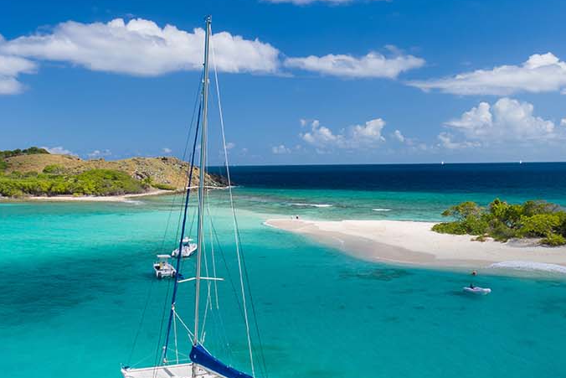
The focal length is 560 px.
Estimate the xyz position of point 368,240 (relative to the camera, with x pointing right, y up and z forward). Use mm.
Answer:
(11087, -6512, 70289)

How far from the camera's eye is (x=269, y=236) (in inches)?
3025

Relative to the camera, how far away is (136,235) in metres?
80.3

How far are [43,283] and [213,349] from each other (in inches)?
910

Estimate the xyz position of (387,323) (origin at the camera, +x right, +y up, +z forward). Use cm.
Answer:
(695, -887, 3590)

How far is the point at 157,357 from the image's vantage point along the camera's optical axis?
31.1 metres

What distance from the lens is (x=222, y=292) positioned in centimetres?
4728

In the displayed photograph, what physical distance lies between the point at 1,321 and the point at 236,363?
1810 cm

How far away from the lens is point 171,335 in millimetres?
36329

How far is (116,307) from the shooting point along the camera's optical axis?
41856 millimetres

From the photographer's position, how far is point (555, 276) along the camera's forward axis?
154ft

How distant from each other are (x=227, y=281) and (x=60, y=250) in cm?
2689

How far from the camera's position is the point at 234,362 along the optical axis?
1186 inches

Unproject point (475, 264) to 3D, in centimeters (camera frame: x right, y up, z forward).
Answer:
(1905, -735, 5272)

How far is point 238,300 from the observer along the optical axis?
144 ft
